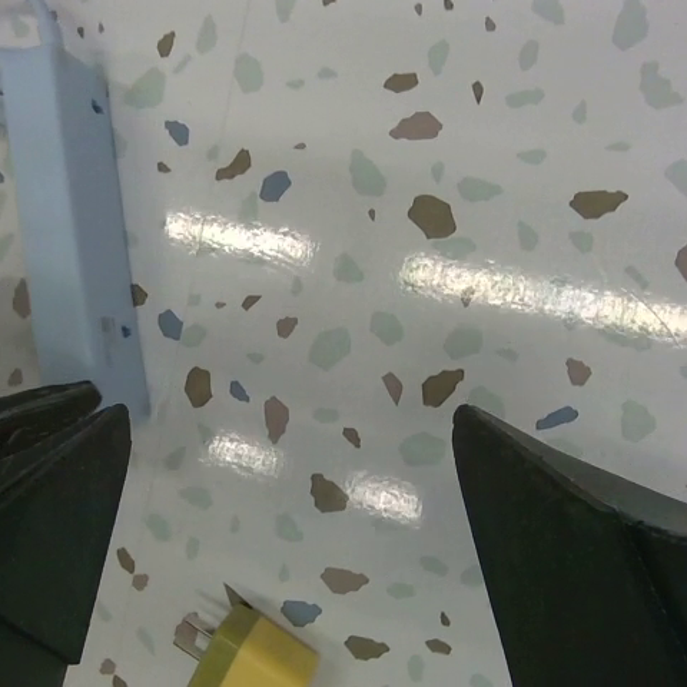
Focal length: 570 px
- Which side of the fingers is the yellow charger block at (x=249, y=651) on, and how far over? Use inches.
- 0.7 in left.
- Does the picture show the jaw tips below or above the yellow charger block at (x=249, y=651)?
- Above.
